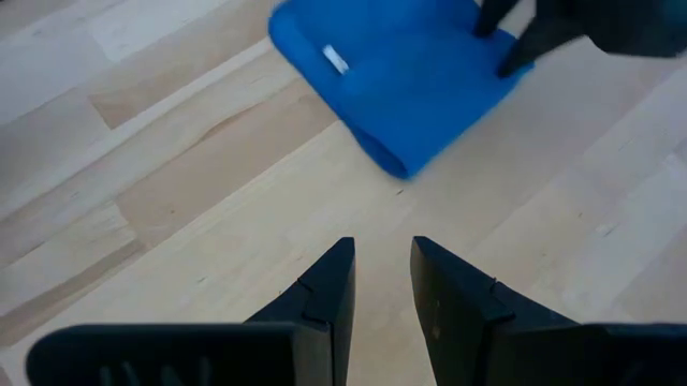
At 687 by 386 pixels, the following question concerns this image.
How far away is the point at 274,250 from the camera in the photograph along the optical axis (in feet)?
0.791

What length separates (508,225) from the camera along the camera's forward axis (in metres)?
0.259

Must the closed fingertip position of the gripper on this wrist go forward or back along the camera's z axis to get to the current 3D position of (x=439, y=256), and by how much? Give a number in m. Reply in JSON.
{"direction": "back", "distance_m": 0.021}

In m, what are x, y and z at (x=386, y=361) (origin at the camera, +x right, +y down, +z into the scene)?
(0.027, 0.109, 0.229)

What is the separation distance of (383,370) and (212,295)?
0.407 ft

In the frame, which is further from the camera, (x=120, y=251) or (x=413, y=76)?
(x=413, y=76)

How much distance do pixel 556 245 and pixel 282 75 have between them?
247 millimetres

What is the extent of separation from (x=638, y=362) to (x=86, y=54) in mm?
350

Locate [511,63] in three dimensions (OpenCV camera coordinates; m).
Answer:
(0.126, -0.102, 0.264)

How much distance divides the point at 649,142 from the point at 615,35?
164 mm

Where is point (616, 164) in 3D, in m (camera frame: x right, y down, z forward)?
(0.219, -0.026, 0.279)

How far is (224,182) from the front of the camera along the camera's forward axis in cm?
25.0

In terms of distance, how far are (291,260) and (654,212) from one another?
284 millimetres

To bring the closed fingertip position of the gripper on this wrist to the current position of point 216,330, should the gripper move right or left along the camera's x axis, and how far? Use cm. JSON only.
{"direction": "left", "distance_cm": 2.3}

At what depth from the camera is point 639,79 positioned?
30.1cm

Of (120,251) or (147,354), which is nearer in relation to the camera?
(147,354)

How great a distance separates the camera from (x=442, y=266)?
3.25 inches

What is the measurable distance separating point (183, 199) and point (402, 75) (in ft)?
0.629

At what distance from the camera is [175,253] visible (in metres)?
0.235

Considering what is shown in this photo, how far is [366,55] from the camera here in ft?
0.926

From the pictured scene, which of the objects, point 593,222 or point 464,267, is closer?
point 464,267

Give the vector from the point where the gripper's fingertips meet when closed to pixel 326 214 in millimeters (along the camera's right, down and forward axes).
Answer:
(-24, -6, 140)

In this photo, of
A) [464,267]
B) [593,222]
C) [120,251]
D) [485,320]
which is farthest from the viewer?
[593,222]

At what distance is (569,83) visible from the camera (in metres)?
0.295

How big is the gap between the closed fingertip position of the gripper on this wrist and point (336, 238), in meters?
0.138

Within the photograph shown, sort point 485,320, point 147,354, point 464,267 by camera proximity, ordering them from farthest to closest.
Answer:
point 464,267 → point 485,320 → point 147,354

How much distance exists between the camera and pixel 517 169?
0.271 meters
